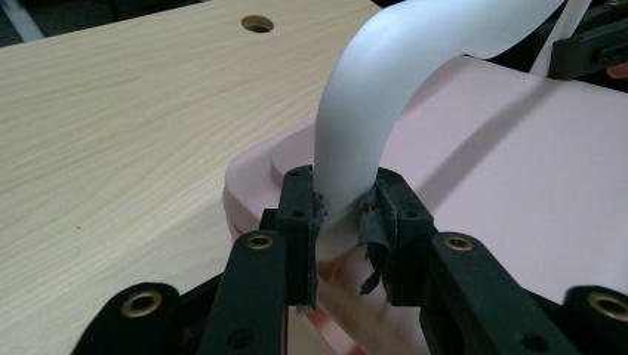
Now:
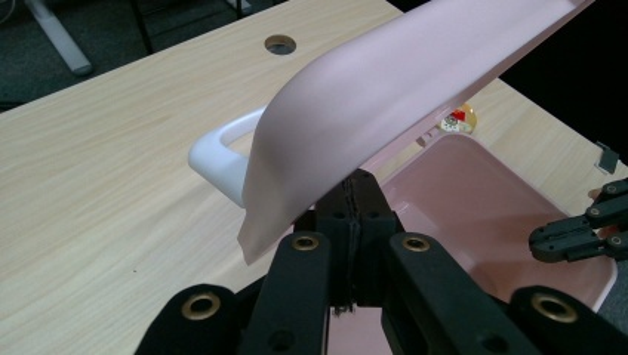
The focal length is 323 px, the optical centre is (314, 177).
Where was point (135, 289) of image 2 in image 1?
[78, 246]
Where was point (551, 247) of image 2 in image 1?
moved
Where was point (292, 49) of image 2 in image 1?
[269, 29]
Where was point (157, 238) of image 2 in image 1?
[109, 195]
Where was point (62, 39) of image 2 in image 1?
[32, 32]
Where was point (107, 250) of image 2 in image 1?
[48, 204]
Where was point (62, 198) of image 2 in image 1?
[1, 149]
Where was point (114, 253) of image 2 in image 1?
[57, 208]
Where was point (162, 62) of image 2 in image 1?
[132, 29]
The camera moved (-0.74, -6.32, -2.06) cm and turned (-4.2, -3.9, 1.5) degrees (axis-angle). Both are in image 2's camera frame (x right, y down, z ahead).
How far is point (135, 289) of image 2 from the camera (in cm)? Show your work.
Same point in image 1: (78, 246)
Lens distortion: small
Corrected for the turn = (78, 246) rotated by (4.2, 3.9, -1.5) degrees = (114, 225)
Parallax in y = 225 - 289 = -64 px
Pixels from centre = 225 - 177 = 48 px
Depth = (focal length * move down - pixels from centre * move ahead) / parallax = (323 * (-6.32) - 48 * (-2.06)) / (-64) = (-2041.36 - (-98.88)) / (-64) = -1942.48 / (-64) = 30.4 cm
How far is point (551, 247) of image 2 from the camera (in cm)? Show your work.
Same point in image 1: it moved, so can't triangulate
Depth by eye: about 23.2 cm
